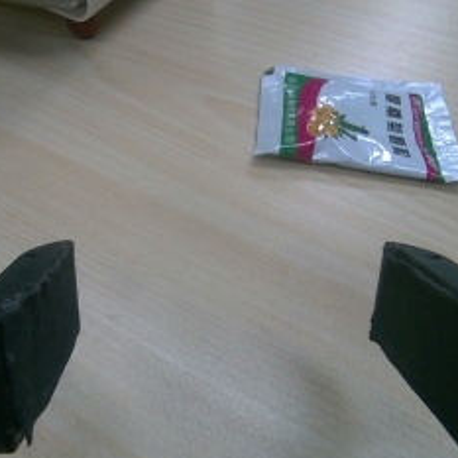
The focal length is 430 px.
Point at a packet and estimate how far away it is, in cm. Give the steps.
Location: (370, 124)
Endpoints: (260, 112), (453, 134)
Size in pixels = √((453 - 260)² + (134 - 112)²) = 194 px
Actual size ≈ 8.2 cm
Distance = focal length · actual size / size in pixels = 430 · 8.2 / 194 = 18.2 cm
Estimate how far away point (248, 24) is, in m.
0.24
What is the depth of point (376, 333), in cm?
9.6
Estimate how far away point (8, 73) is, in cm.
20.9
